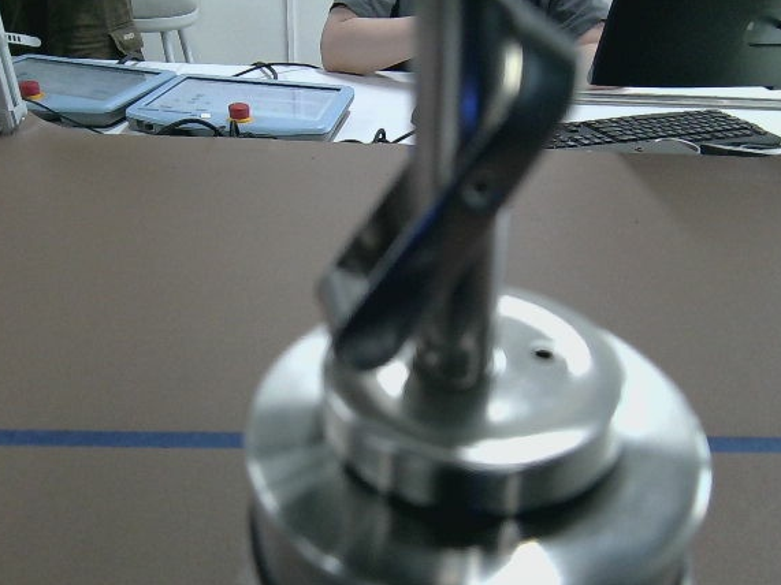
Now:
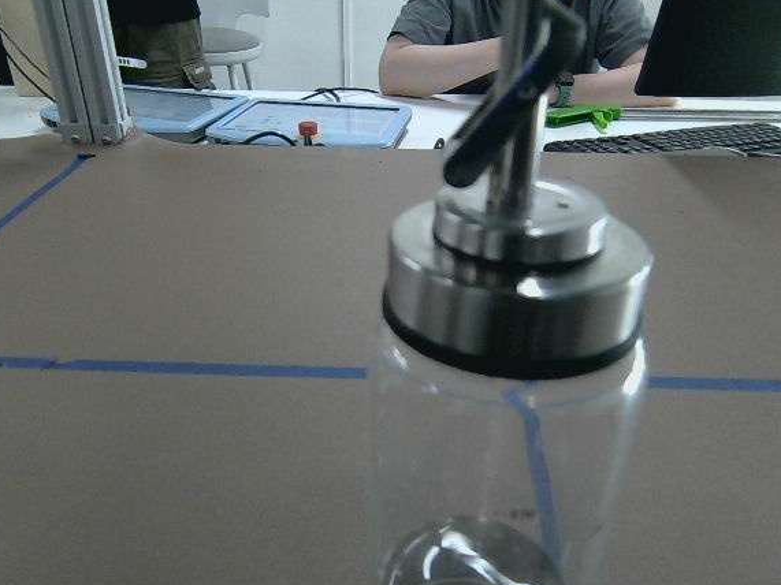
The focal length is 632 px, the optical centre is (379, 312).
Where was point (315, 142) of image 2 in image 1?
[243, 131]
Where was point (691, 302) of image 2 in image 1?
[650, 336]
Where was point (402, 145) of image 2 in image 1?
[342, 131]
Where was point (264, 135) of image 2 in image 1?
[187, 122]
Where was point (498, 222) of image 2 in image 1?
moved
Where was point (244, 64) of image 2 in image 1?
[179, 31]
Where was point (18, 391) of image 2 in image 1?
out of view
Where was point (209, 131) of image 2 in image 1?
[130, 112]
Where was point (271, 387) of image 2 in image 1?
[162, 463]
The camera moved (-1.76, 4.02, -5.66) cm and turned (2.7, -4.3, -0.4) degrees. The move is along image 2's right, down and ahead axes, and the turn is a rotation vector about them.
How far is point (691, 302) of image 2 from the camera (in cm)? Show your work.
Match in image 1: (650, 336)
Lens distortion: small
With the camera's turn undone = (650, 336) rotated by (-2.7, 4.3, 0.4) degrees = (709, 369)
Parallax in y = 369 − 302 = 67 px
Pixels from centre = 369 − 312 = 57 px
Depth = (focal length × move down − pixels from centre × move ahead) / parallax = (632 × 4.02 − 57 × (-5.66)) / 67 = (2540.64 − (-322.62)) / 67 = 2863.26 / 67 = 42.7 cm
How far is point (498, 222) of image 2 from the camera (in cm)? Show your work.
Match in image 1: it moved, so can't triangulate
Depth by eye ≈ 12.5 cm
